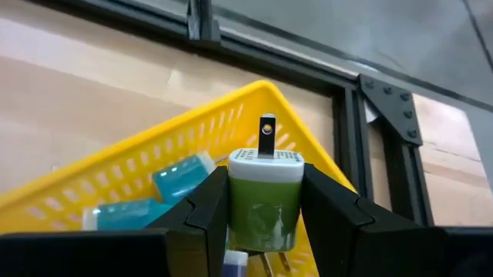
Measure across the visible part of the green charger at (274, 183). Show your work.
Physical size ≈ 2.6 cm
Edges: (230, 179), (301, 186)
Apparent size = √((301 − 230)² + (186 − 179)²) = 71 px
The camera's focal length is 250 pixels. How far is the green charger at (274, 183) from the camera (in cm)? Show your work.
Depth = focal length × physical size / apparent size = 250 × 2.6 / 71 = 9.2 cm
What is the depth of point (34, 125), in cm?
15.5
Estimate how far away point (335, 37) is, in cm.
180.1
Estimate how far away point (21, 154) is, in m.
0.147
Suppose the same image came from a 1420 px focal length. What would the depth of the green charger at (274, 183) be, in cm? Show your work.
Depth = focal length × physical size / apparent size = 1420 × 2.6 / 71 = 52.0 cm
